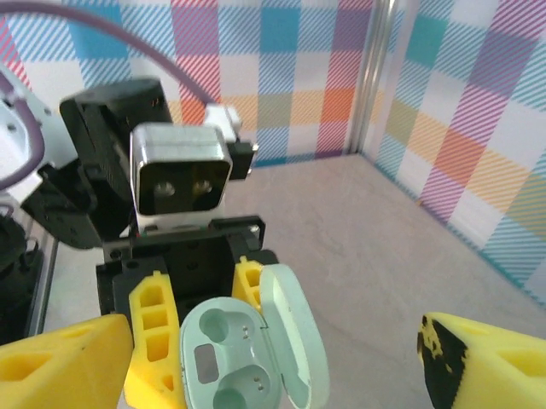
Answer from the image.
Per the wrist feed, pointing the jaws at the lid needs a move down.
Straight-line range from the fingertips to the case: 59 mm.
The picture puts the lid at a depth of 122 mm.
